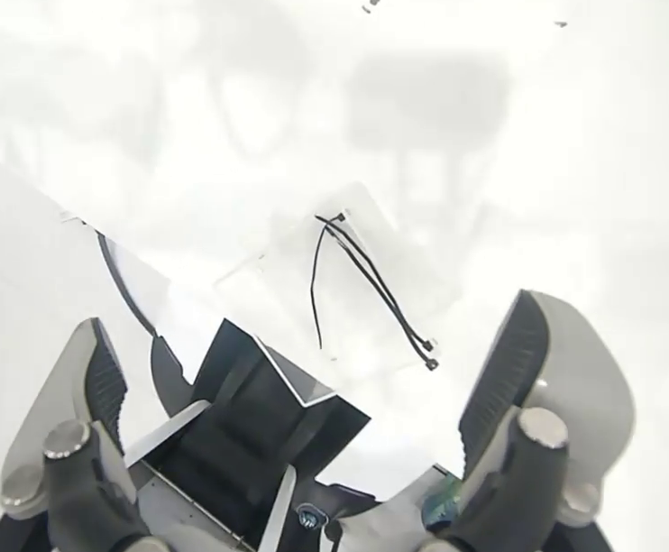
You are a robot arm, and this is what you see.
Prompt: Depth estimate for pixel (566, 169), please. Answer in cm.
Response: I'd say 19.0 centimetres.

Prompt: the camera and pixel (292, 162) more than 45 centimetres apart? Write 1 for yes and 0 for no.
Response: 0

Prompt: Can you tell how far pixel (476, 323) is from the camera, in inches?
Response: It's roughly 9.0 inches from the lens.

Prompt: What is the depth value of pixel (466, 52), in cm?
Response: Its depth is about 18.5 centimetres.

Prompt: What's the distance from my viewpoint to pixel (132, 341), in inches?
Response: Close to 52.1 inches.

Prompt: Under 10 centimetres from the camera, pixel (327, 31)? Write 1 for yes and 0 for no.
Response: 0

